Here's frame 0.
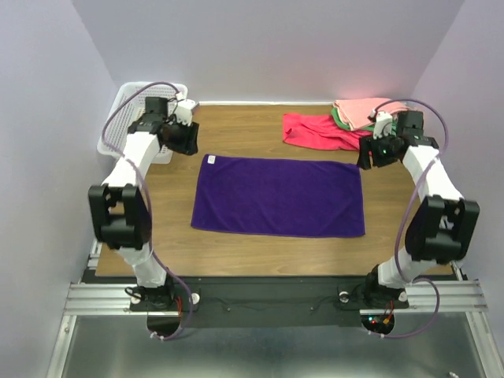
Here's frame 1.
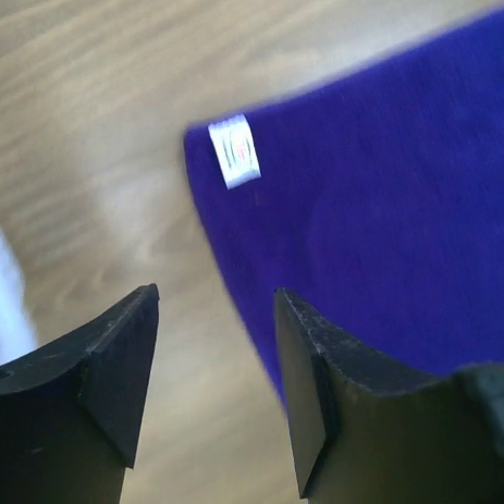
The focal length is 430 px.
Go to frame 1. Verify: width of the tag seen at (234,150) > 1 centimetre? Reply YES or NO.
YES

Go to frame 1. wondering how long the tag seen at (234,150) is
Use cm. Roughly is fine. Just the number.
4

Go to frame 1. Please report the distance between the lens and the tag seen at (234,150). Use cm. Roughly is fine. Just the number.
27

